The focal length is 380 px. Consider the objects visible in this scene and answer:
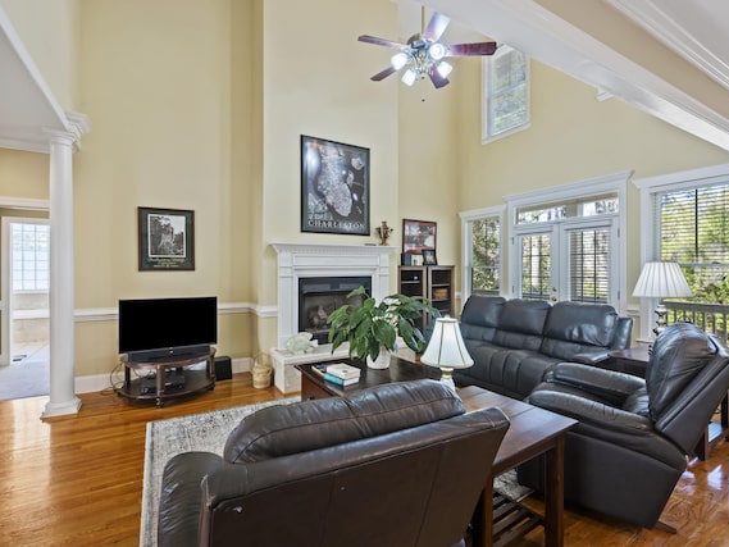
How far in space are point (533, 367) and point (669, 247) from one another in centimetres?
236

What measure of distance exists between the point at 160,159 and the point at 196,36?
5.33 ft

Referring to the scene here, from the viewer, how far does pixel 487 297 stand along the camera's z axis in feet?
15.5

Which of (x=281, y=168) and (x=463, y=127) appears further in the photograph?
(x=463, y=127)

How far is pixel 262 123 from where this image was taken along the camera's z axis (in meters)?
4.59

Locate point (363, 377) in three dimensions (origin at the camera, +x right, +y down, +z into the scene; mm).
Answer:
(-12, 799, 2887)

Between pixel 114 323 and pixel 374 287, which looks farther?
pixel 374 287

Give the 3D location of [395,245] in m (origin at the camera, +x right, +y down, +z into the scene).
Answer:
(0.45, -0.42, 5.59)

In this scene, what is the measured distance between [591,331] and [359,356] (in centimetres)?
244

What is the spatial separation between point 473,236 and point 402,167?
1776 millimetres

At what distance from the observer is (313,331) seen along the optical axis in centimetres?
485

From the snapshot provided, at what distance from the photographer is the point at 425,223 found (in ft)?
21.5

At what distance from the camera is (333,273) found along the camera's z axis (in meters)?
4.94

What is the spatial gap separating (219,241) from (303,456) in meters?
4.33

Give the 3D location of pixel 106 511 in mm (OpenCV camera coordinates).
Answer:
(-1459, 1350, 2101)

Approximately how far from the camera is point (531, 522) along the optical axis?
1.80 m

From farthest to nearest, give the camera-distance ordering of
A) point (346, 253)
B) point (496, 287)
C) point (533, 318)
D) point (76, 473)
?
point (496, 287) → point (346, 253) → point (533, 318) → point (76, 473)

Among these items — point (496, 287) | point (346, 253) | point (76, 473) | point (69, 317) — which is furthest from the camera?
point (496, 287)

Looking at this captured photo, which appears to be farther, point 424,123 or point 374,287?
point 424,123

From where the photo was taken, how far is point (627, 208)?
15.0 feet

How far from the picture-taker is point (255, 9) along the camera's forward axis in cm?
481

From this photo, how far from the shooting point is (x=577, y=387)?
264 cm

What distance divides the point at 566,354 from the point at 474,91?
4864 millimetres
